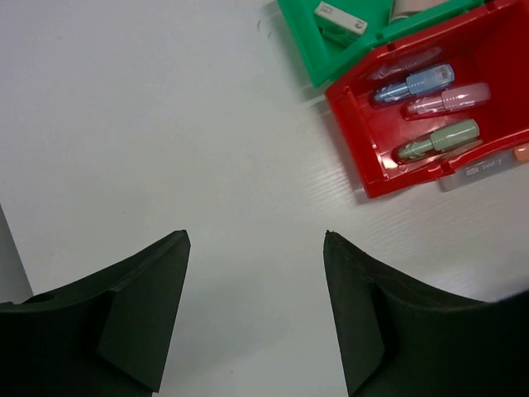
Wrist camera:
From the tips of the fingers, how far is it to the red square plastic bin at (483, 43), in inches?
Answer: It measures 13.0 inches.
